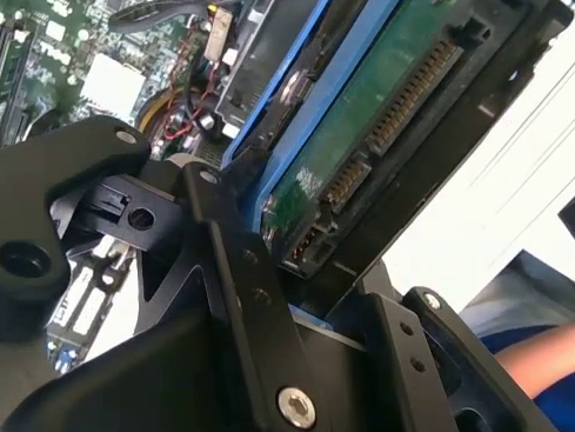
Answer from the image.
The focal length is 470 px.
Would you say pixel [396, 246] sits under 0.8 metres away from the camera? Yes
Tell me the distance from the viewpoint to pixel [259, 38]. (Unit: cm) 30.4 centimetres
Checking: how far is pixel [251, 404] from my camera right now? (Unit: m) 0.064 metres
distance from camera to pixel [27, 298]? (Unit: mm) 63 millimetres
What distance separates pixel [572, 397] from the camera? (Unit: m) 0.795 metres
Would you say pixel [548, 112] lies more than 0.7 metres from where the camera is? No
